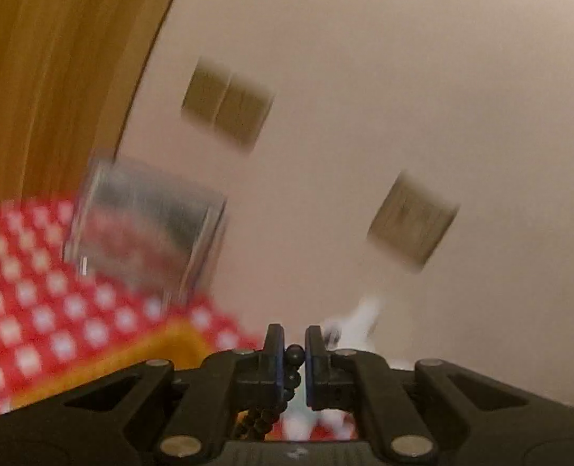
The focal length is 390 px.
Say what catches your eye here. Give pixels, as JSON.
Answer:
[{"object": "dark beaded necklace", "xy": [292, 378]}]

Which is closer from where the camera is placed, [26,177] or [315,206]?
[315,206]

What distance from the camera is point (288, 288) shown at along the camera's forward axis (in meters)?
0.575

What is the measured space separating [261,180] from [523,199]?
0.360 metres

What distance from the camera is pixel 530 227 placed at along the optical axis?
0.391m

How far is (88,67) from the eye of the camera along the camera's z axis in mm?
575

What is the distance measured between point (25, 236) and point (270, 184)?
16.25 inches

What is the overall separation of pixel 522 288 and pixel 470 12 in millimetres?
340

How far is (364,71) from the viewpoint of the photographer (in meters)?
0.469

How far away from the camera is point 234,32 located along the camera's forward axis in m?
0.564

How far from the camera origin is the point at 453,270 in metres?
0.446

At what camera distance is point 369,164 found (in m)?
0.485

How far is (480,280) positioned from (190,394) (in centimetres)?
43.4

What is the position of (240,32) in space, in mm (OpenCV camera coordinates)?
(-75, -314, 558)

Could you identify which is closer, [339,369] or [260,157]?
[339,369]

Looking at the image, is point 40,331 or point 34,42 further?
point 34,42

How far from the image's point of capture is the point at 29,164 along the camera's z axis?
1.908 feet

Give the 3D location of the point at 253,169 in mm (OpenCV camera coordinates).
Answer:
(-49, -94, 578)
